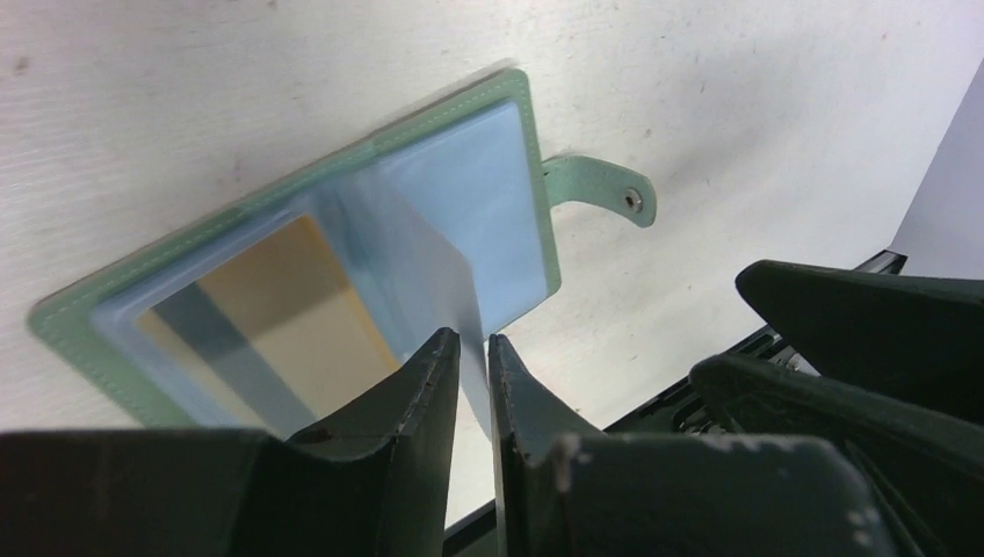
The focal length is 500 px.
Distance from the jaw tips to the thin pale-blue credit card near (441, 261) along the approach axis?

about 21 millimetres

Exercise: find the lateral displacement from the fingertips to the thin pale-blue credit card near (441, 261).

10 millimetres left

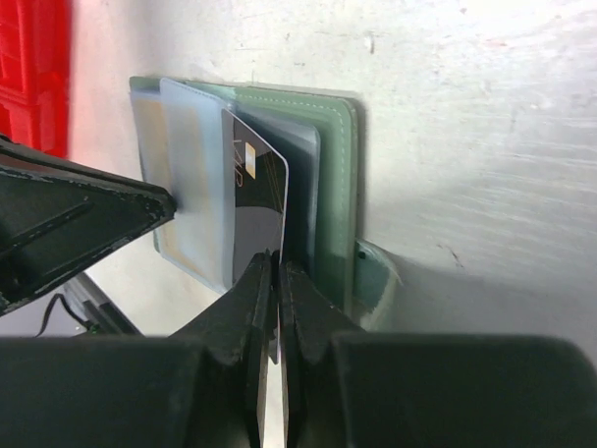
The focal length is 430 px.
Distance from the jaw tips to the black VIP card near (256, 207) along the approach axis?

about 19 millimetres

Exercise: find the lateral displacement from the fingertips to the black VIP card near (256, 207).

7 millimetres left

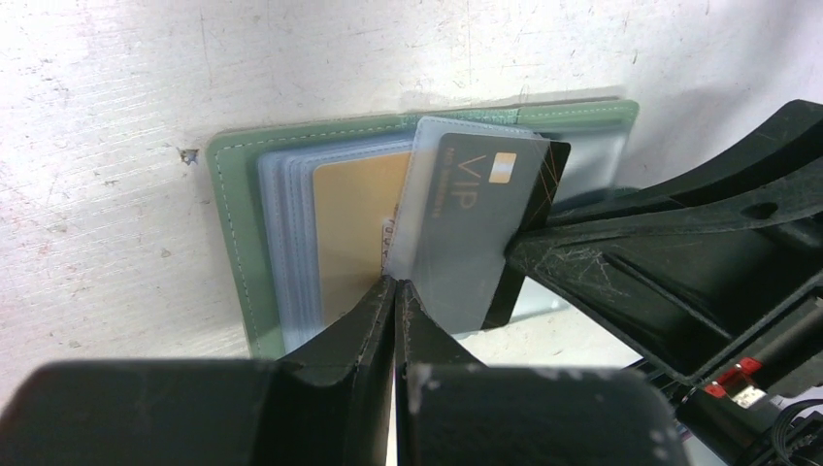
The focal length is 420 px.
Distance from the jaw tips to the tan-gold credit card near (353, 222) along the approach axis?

about 12 millimetres

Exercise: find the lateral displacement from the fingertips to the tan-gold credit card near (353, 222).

14 millimetres left

